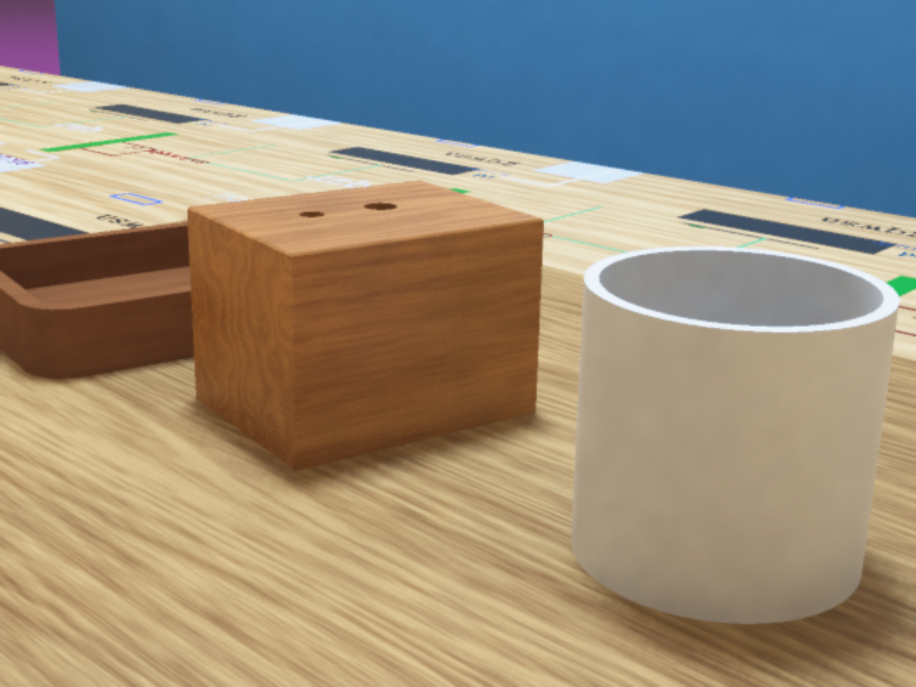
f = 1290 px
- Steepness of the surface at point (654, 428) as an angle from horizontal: 90 degrees
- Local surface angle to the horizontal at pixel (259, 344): 90 degrees
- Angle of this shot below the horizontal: 18 degrees
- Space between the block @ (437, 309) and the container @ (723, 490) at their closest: 0.049m
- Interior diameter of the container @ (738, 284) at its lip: 0.052m
